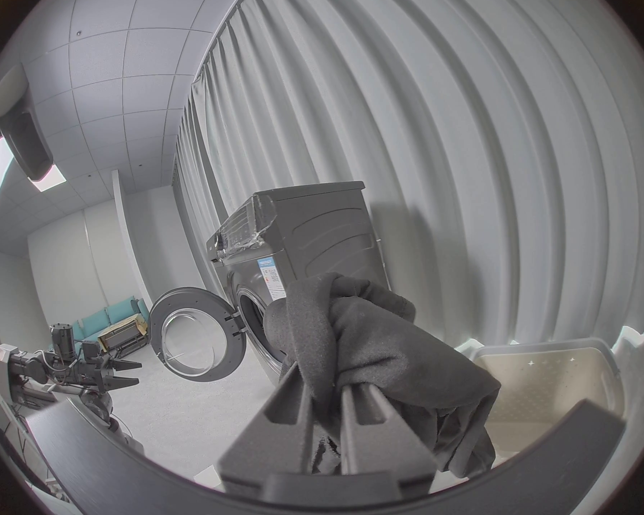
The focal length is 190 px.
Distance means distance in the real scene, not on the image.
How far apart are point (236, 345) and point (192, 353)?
8.45 inches

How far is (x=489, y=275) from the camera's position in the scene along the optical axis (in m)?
0.554

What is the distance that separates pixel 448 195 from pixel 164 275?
4.722 m

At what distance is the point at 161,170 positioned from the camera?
2.902m

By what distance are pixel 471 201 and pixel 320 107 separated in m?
0.789

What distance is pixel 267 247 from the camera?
355 millimetres

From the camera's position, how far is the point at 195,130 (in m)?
1.465

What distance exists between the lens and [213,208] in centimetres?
160.3

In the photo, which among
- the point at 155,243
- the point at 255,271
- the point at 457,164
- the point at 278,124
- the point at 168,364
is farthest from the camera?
the point at 155,243

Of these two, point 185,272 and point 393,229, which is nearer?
point 393,229

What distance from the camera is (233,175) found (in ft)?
4.628

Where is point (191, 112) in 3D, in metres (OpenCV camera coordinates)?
(-1.459, -1.599, 1.480)

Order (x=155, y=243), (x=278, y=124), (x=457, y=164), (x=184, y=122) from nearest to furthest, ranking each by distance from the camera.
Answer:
(x=457, y=164) < (x=278, y=124) < (x=184, y=122) < (x=155, y=243)

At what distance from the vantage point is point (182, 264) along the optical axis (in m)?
3.554

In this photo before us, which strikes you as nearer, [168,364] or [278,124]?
[168,364]

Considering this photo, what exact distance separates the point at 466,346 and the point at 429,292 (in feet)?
1.148

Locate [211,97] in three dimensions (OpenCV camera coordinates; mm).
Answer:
(-1072, -1539, 1286)

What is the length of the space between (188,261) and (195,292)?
151.03 inches

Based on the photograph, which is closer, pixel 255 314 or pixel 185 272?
pixel 255 314

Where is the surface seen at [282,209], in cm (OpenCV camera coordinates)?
(-8.1, -9.8, 37.4)

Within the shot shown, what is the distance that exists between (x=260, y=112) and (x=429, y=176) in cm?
110.6

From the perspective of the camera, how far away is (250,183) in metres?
1.302

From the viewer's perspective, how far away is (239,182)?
1.399 meters
